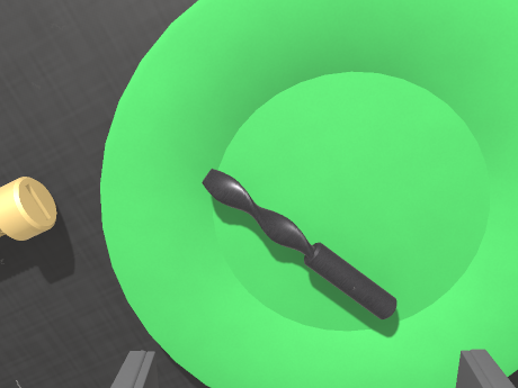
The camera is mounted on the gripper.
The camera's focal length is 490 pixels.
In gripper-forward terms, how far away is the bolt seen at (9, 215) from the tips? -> 0.066 m
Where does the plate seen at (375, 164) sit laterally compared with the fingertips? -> 0.032 m right
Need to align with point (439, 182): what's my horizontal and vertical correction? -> 0.057 m right, then 0.029 m up
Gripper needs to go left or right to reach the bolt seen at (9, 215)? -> left
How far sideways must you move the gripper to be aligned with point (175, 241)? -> 0.047 m left
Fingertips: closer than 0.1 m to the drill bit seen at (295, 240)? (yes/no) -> yes
